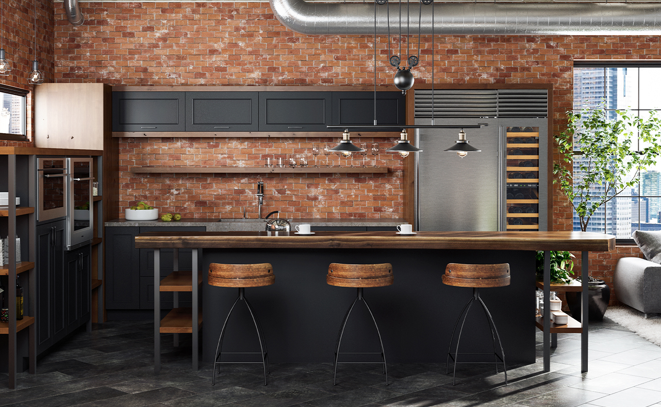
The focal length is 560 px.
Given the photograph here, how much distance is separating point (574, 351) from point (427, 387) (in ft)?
5.62

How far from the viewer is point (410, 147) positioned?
174 inches

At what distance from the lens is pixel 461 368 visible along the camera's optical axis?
456 centimetres

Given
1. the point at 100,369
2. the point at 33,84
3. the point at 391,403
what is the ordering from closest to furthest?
the point at 391,403 < the point at 100,369 < the point at 33,84

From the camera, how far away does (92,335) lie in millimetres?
5636

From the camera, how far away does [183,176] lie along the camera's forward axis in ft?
23.2

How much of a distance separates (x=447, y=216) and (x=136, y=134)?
12.2 feet

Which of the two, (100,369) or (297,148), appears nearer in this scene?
(100,369)

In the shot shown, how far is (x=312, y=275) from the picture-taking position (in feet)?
15.3

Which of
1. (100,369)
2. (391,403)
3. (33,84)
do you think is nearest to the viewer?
(391,403)

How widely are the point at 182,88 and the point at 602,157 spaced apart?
4.89 metres

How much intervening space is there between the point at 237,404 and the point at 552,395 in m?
2.18

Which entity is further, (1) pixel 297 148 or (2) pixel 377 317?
(1) pixel 297 148

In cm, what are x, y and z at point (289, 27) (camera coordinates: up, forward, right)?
(189, 609, -44)

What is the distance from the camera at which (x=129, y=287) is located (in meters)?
6.26

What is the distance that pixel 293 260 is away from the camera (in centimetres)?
466

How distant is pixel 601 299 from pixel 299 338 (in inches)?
141

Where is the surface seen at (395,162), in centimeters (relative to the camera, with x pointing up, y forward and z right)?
(51, 707, 82)

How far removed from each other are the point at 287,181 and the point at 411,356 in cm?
308

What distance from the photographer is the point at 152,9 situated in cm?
691

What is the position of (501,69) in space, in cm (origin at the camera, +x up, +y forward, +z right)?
(165, 696, 211)

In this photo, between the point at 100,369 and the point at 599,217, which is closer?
the point at 100,369

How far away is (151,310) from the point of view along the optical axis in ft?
20.7
